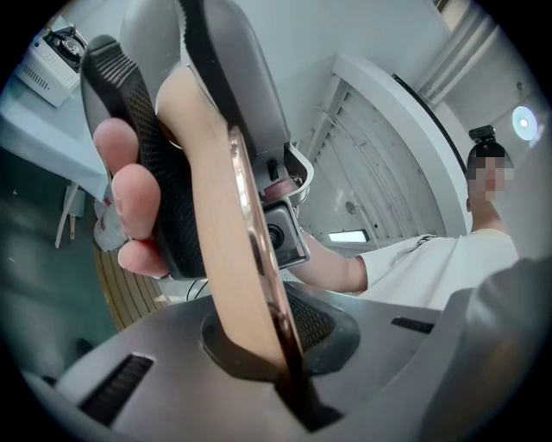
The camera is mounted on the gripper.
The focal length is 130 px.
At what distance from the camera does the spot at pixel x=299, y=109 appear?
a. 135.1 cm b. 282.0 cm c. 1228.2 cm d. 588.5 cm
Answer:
a
